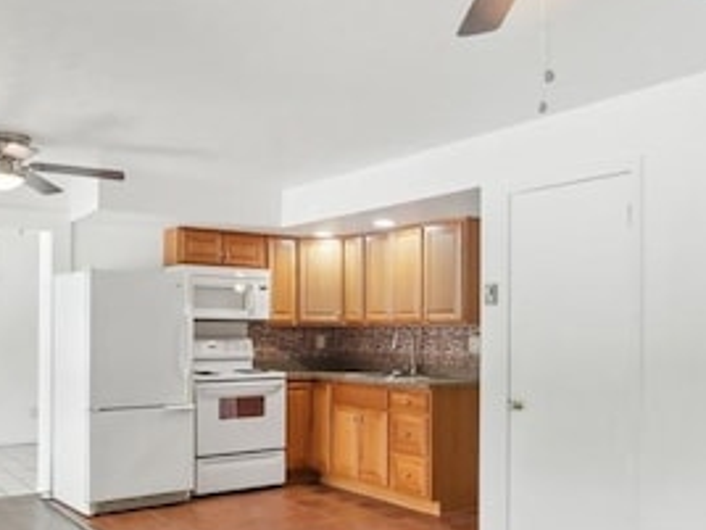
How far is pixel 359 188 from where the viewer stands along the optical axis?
18.6ft

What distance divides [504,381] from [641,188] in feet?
4.22

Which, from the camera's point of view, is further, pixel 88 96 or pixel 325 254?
pixel 325 254

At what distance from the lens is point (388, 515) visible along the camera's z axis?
5363mm

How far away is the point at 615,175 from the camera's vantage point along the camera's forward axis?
374 cm

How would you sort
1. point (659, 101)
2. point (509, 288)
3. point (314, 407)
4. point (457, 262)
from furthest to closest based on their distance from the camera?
point (314, 407)
point (457, 262)
point (509, 288)
point (659, 101)

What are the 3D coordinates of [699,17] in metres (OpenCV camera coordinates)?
(1.23, -0.87, 2.84)

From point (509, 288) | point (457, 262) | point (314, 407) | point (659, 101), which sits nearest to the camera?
point (659, 101)

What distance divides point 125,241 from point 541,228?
3569mm

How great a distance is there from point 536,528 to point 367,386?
2.17 metres

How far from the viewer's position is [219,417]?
596 centimetres

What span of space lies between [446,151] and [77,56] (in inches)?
88.0

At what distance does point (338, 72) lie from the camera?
3543 mm

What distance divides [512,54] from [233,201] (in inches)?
137

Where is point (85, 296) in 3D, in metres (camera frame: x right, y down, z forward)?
(-1.83, 0.24, 5.58)

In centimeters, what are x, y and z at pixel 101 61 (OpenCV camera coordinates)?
(-104, -84, 346)

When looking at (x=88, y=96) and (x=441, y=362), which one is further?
(x=441, y=362)

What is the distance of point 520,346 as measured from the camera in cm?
419

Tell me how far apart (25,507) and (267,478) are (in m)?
1.75

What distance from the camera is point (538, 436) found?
4056 millimetres

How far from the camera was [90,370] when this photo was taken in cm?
548

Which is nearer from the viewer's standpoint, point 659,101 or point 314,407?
point 659,101

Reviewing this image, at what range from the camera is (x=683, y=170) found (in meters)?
3.46
